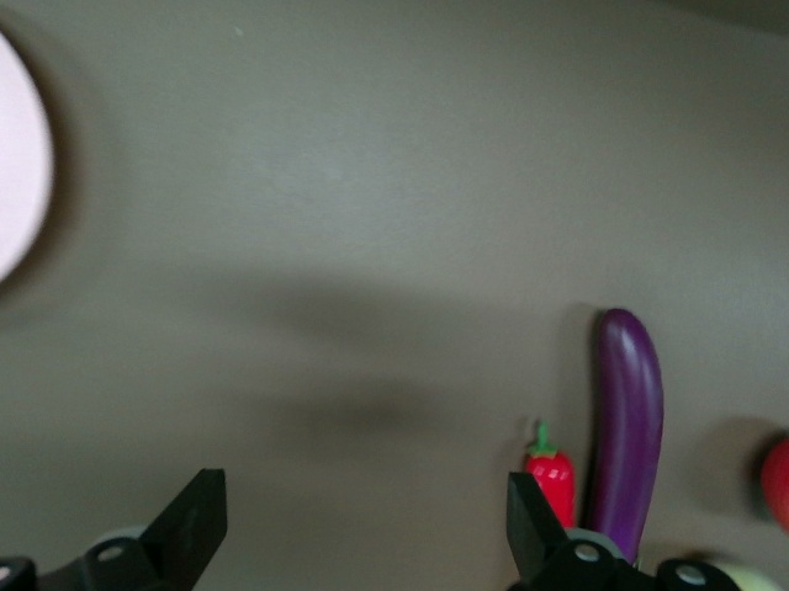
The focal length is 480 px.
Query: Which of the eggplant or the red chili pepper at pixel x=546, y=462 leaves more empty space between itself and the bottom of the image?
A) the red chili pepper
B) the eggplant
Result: B) the eggplant
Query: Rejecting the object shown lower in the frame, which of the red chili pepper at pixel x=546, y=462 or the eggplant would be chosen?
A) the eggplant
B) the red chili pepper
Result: A) the eggplant
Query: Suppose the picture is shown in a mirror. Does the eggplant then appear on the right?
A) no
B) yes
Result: A) no
